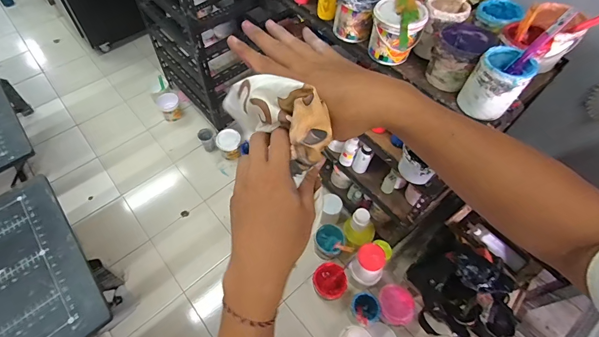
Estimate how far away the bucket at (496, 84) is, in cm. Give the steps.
Edges: (521, 50), (468, 116)
Actual span ~ 18.9 cm
Span in pixels = sqrt((521 - 468)**2 + (116 - 50)**2) = 85 px
Focal length ~ 330 px
Depth = focal length * actual span / span in pixels = 330 * 18.9 / 85 = 73.4 cm
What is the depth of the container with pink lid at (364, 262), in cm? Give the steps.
Edges: (380, 246), (357, 283)
Actual span ~ 16.4 cm
Span in pixels = sqrt((380 - 357)**2 + (283 - 246)**2) = 44 px
Depth = focal length * actual span / span in pixels = 330 * 16.4 / 44 = 123.0 cm
